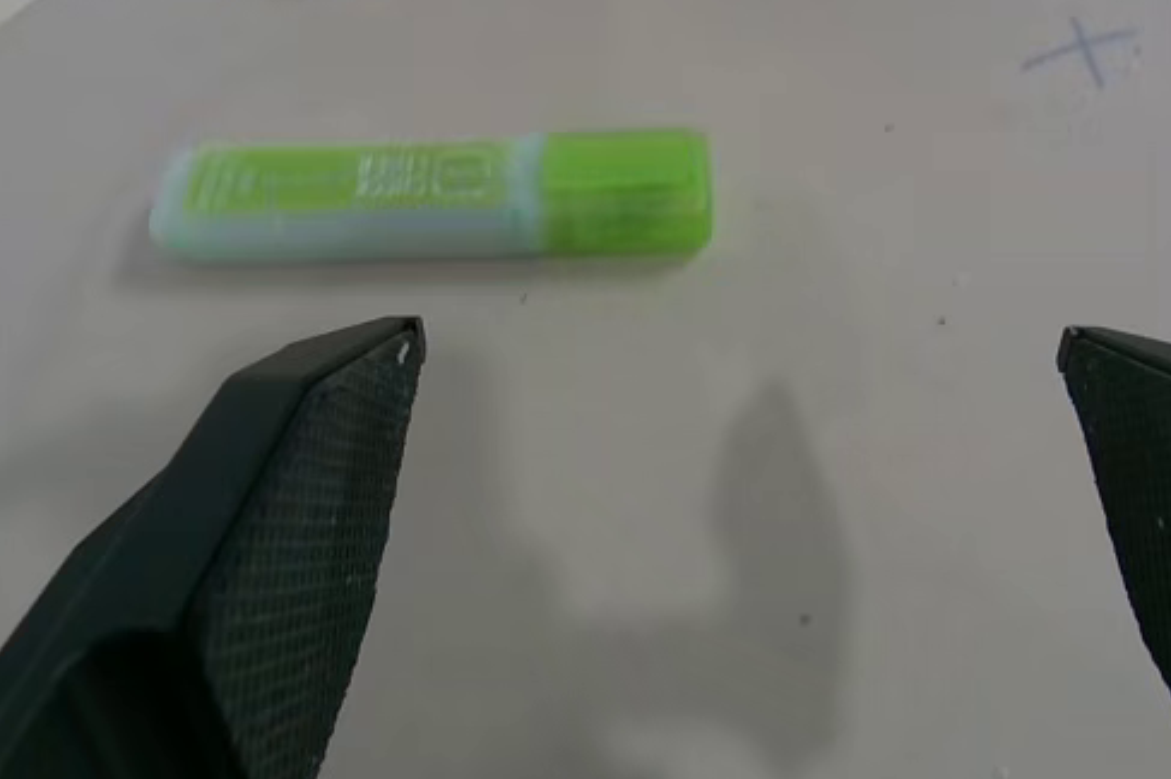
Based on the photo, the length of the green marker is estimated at 103 millimeters.
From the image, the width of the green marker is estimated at 20 millimeters.
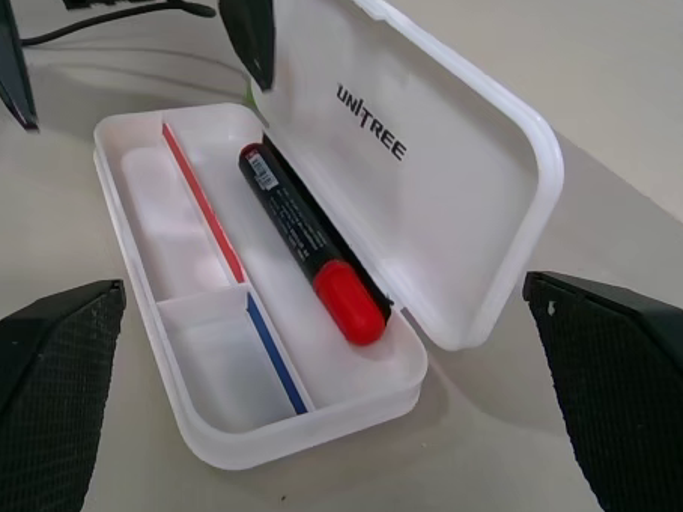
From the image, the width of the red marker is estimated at 15 millimeters.
